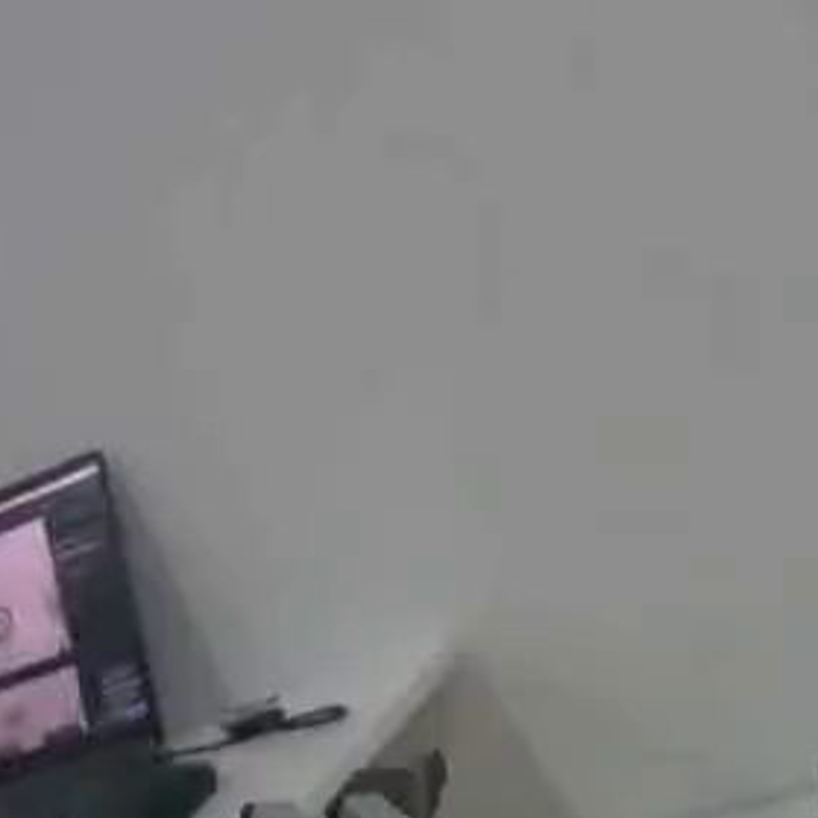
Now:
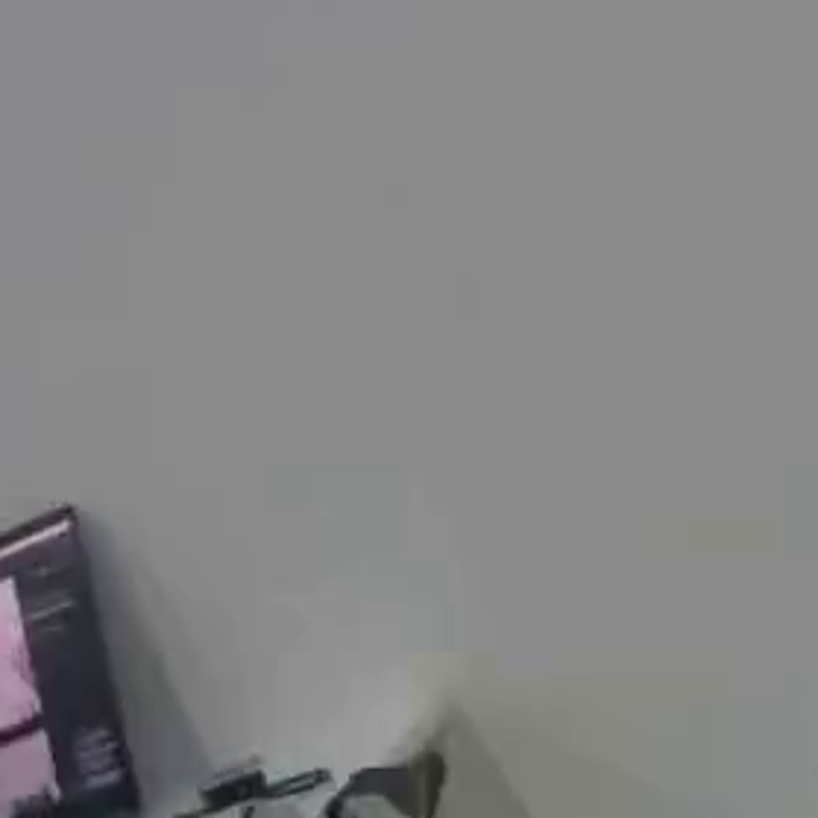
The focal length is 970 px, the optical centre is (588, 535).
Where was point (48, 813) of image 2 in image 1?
[77, 742]
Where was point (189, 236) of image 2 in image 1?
[213, 187]
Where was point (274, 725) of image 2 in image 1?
[291, 658]
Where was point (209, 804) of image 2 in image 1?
[231, 737]
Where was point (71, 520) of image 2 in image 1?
[99, 464]
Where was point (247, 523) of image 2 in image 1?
[268, 469]
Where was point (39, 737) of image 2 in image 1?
[68, 671]
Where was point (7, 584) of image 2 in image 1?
[36, 525]
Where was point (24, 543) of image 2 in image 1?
[53, 486]
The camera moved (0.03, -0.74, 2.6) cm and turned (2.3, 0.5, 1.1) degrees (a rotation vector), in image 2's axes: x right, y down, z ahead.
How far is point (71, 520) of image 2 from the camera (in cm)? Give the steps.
In image 1: (99, 464)
Lens distortion: small
Corrected for the turn = (99, 464) rotated by (-2.3, -0.5, -1.1) degrees = (88, 512)
Shift in x = 88 - 71 = 17 px
Pixels from centre = 88 - 588 = -500 px
Depth = (focal length × move right - pixels from centre × move ahead) / shift = (970 × 0.03 - (-500) × 2.6) / 17 = (29.1 - (-1300)) / 17 = 1329.1 / 17 = 78.2 cm
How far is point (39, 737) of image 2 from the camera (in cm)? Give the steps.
In image 1: (68, 671)
Lens distortion: small
Corrected for the turn = (68, 671) rotated by (-2.3, -0.5, -1.1) degrees = (57, 722)
Shift in x = 57 - 39 = 18 px
Pixels from centre = 57 - 588 = -531 px
Depth = (focal length × move right - pixels from centre × move ahead) / shift = (970 × 0.03 - (-531) × 2.6) / 18 = (29.1 - (-1380.6)) / 18 = 1409.7 / 18 = 78.3 cm
